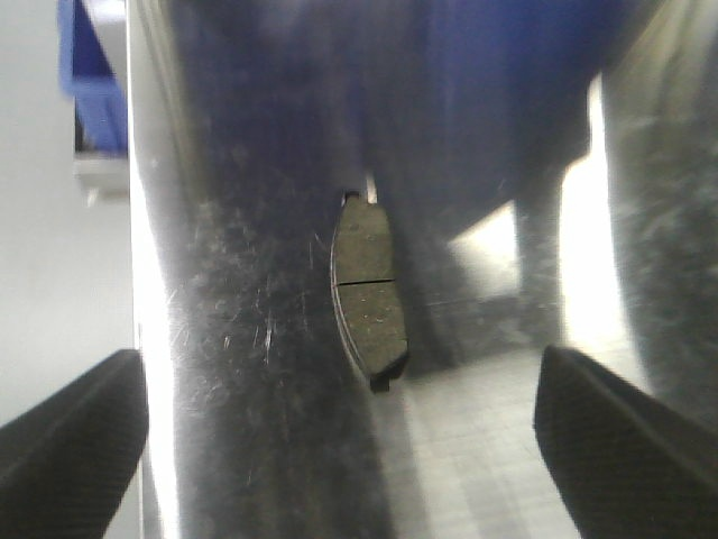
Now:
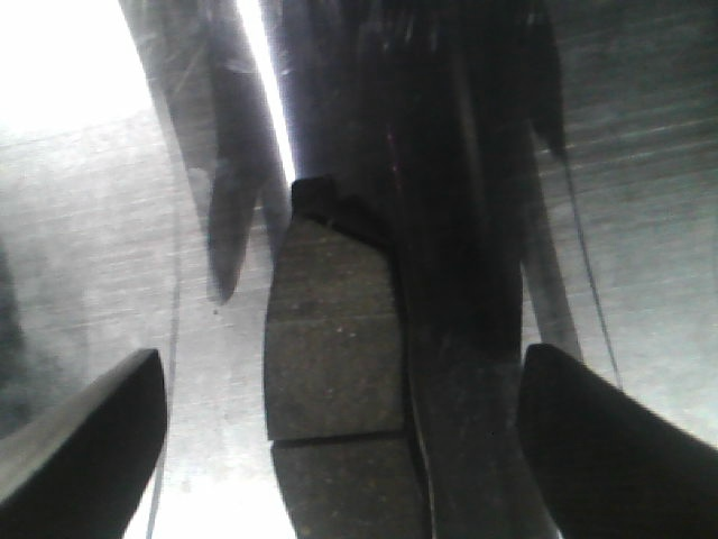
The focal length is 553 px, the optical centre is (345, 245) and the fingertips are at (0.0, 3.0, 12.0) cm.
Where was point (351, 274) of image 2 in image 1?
[372, 215]
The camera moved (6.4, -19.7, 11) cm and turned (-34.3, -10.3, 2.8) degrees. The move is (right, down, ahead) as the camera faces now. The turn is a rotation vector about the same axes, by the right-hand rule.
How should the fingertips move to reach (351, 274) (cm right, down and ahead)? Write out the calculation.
Same point in image 1: (372, 215)
Lens distortion: small
Corrected for the turn = (372, 215) rotated by (34.3, 10.3, -2.8) degrees = (486, -191)
Disparity in y = -191 - 274 = -465 px
Pixels from centre = -191 - 245 = -436 px
Depth = (focal length × move down - pixels from centre × move ahead) / disparity = (553 × (-19.7) - (-436) × 11) / (-465) = (-10894.1 - (-4796)) / (-465) = -6098.1 / (-465) = 13.1 cm
Right of the camera = (x - centre x) × depth / focal length = (351 - 345) × 13.1 / 553 = 0.1 cm
Down from the camera = (y - centre y) × depth / focal length = (274 - 245) × 13.1 / 553 = 0.7 cm
Offset = (right, down, depth) - fingertips = (0.1, 0.7, 13.1) - (0.0, 3.0, 12.0) = (0.1, -2.3, 1.1) cm
If I closed now, would that point be between the fingertips? no
